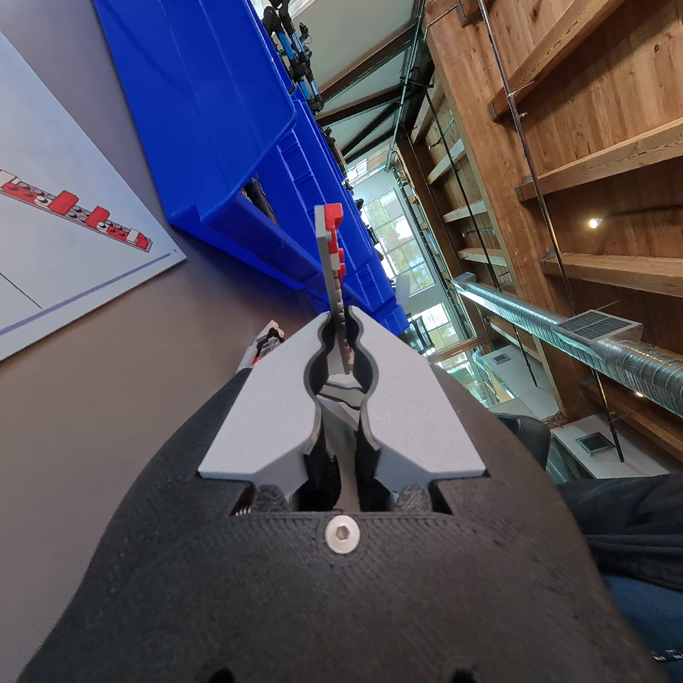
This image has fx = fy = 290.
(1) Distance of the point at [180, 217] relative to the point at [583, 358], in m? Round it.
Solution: 4.3 meters
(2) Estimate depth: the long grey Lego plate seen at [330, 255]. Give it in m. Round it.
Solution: 0.1 meters
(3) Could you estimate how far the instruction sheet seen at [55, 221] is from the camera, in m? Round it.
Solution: 0.1 meters
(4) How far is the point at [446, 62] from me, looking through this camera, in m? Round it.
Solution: 4.0 meters
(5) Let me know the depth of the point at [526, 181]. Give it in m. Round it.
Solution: 4.3 meters
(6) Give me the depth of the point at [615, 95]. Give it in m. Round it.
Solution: 2.7 meters
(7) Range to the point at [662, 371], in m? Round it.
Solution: 2.4 meters
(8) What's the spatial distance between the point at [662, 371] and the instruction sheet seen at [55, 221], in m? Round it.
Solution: 3.6 meters
